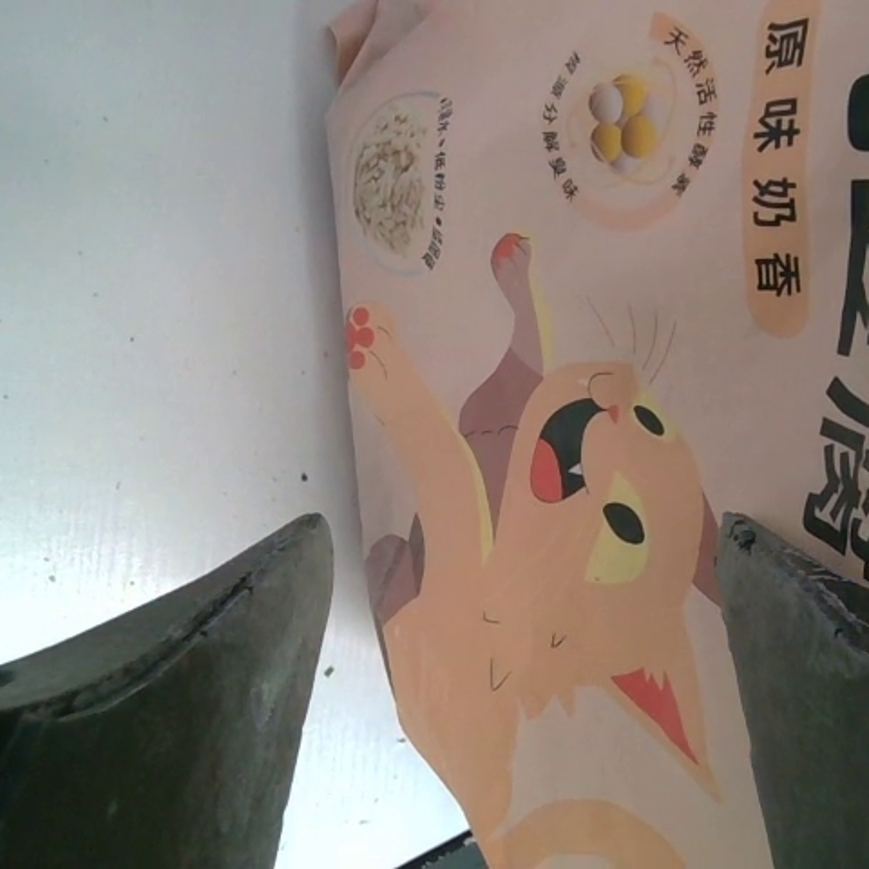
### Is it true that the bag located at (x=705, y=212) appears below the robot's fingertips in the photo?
No.

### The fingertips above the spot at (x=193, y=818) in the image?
Yes.

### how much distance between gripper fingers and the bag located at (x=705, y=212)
2.6 in.

